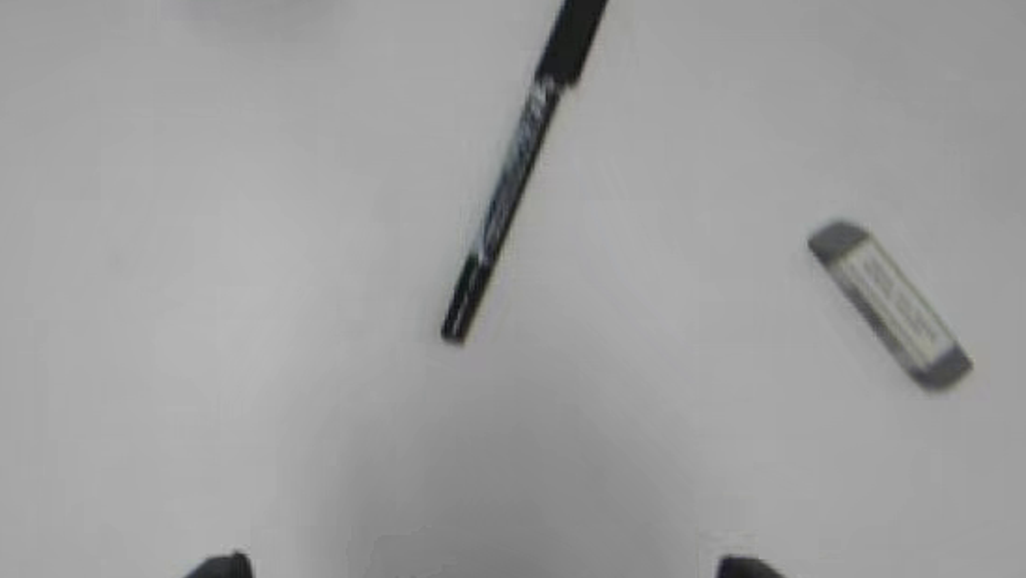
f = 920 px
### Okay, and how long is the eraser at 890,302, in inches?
2.5

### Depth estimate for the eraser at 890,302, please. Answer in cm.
29.6

